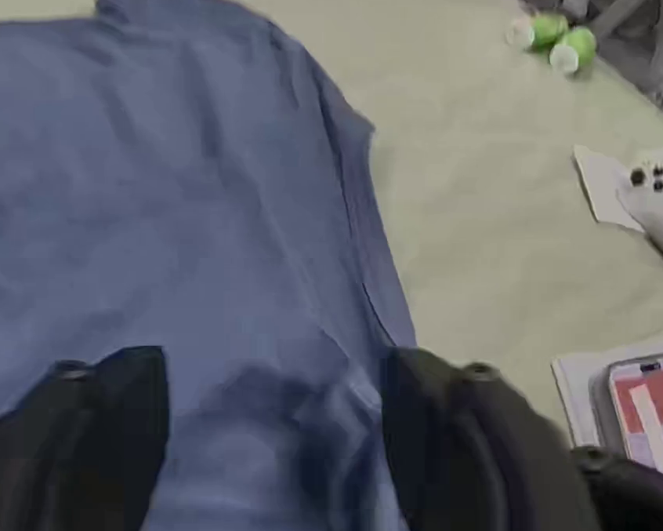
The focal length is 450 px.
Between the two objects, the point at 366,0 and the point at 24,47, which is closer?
the point at 24,47

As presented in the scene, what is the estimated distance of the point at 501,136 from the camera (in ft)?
1.17

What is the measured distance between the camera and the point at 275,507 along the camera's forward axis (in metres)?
0.16

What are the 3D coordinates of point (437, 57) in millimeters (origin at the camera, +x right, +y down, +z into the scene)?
(122, -220, 443)

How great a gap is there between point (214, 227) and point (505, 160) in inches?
9.17

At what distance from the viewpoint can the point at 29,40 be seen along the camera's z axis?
0.32m

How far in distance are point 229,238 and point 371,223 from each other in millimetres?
80

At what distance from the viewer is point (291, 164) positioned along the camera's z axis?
272 mm

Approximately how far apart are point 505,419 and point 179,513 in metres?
0.13

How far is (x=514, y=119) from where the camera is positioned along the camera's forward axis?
1.255 ft

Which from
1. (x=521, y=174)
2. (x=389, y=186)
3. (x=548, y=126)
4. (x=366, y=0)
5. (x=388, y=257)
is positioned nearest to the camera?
(x=388, y=257)

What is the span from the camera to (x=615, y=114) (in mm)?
457

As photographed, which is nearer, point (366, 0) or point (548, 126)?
point (548, 126)

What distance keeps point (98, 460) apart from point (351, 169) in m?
0.23

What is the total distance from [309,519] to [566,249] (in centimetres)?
23.1

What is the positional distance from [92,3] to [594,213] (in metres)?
0.56

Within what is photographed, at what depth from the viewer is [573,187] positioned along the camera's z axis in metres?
0.33

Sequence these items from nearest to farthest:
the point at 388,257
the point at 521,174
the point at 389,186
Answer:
the point at 388,257 < the point at 389,186 < the point at 521,174

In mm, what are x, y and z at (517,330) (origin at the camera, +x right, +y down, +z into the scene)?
(101, 39, 234)

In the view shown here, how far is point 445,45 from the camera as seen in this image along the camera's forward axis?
18.61 inches

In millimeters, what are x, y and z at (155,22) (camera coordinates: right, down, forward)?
(-165, -224, 351)

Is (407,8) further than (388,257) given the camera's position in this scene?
Yes

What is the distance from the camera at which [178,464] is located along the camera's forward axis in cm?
15.9
